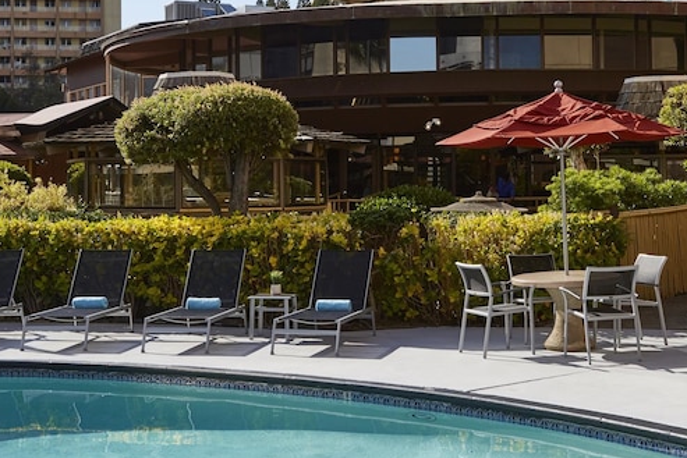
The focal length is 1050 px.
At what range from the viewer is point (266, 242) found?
12.6 meters

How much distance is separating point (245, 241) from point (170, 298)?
1259 mm

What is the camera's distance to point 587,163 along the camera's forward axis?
2671 cm

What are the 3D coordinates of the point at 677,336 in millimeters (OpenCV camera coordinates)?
(3650, 1170, 11345)

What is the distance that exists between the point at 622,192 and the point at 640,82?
12663 mm

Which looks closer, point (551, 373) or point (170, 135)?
point (551, 373)

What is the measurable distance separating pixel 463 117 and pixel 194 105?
58.1 ft

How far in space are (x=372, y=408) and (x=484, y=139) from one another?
345 centimetres

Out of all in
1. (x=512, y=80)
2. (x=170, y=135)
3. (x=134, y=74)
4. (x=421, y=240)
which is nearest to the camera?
(x=421, y=240)

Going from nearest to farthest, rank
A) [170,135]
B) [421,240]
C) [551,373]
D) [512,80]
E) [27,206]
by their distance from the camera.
[551,373] < [421,240] < [170,135] < [27,206] < [512,80]

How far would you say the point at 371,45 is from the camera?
106 ft

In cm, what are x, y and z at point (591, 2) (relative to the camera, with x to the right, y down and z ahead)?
(741, -678, 3111)

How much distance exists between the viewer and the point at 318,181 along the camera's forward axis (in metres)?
25.7

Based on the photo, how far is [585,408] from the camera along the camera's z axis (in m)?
7.74

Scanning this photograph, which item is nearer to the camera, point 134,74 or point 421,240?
point 421,240

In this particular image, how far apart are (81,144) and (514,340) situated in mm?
14911

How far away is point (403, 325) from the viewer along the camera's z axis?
1273cm

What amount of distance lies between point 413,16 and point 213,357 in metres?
22.3

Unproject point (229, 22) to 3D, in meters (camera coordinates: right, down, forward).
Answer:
(-3.55, -6.43, 32.93)

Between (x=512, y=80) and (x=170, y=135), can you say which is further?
(x=512, y=80)

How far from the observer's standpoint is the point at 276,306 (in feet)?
41.9

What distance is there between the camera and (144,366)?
10220mm

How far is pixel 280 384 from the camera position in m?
9.40
